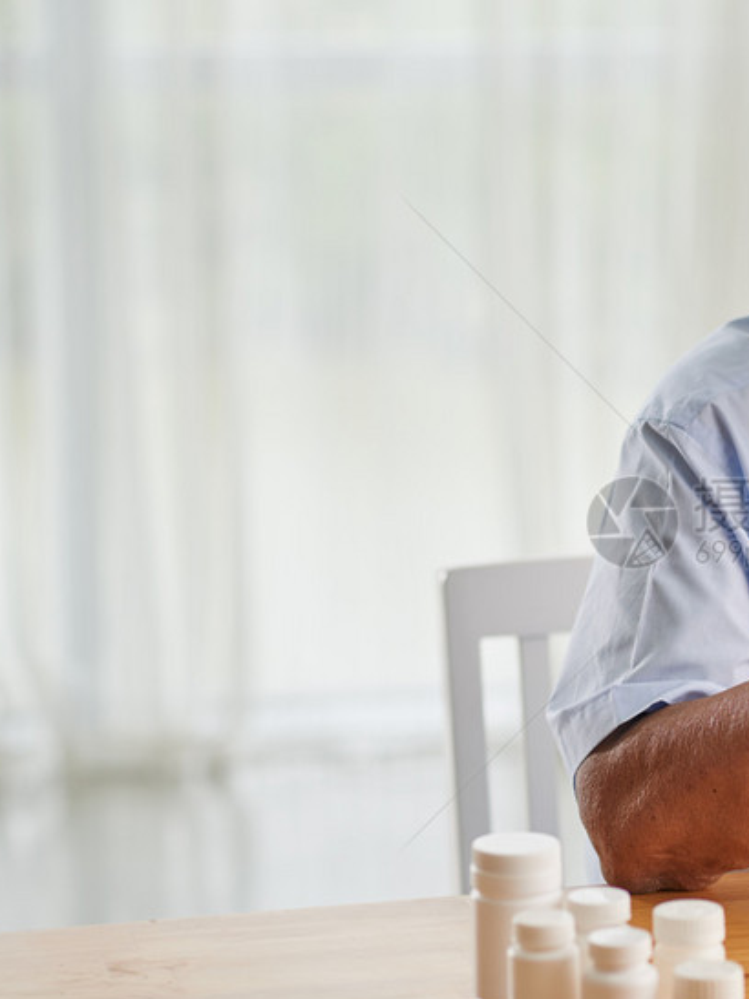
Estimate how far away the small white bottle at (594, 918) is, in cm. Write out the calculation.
Edge pixels: (584, 887), (584, 970)
True size ≈ 4.0 cm
Size in pixels = 970 − 887 = 83 px
Focal length ≈ 3530 px
Distance from the camera = focal length × true size / size in pixels = 3530 × 4.0 / 83 = 170.1 cm
